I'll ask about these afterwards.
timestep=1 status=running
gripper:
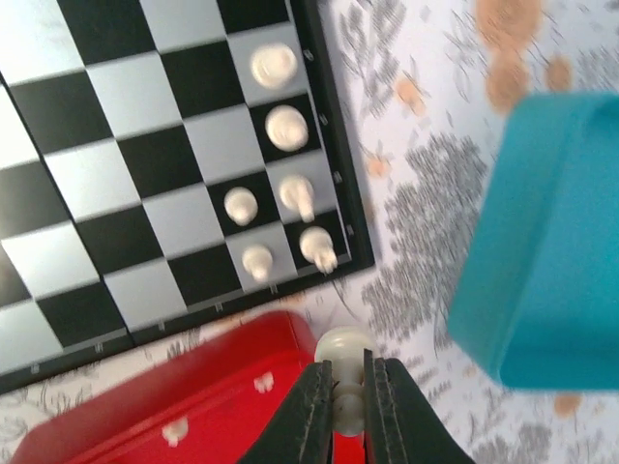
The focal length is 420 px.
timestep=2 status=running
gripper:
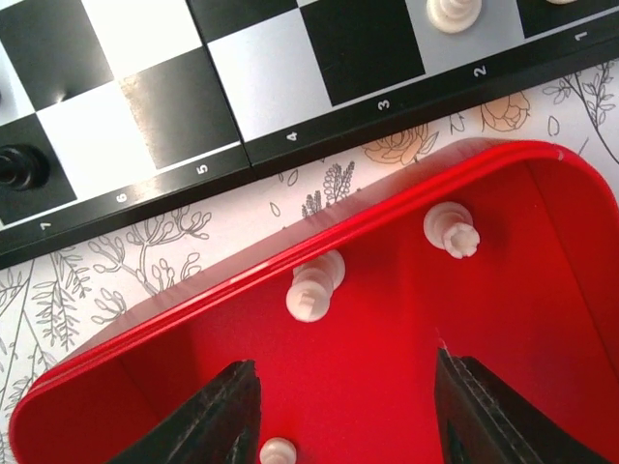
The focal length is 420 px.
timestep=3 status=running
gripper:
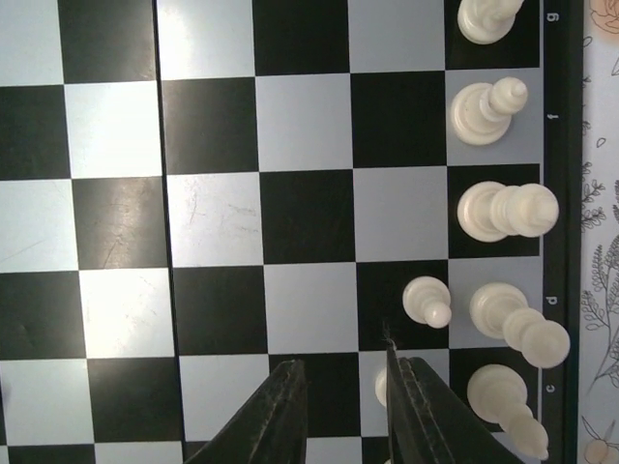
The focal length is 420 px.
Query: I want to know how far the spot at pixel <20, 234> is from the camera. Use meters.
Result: 0.153
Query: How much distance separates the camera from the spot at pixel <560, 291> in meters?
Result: 0.136
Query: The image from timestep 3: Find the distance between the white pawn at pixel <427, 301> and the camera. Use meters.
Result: 0.132
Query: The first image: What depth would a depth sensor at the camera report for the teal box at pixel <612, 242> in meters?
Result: 0.298
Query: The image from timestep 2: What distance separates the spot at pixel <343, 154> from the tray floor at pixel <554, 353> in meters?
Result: 0.115
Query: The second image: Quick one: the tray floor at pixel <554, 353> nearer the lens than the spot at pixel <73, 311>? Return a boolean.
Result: true
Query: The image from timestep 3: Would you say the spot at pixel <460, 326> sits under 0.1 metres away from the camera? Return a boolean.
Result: false
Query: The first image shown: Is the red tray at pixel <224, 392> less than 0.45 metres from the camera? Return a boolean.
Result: true
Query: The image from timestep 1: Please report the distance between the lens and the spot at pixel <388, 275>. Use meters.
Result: 0.271
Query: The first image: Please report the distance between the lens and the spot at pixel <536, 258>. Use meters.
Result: 0.220
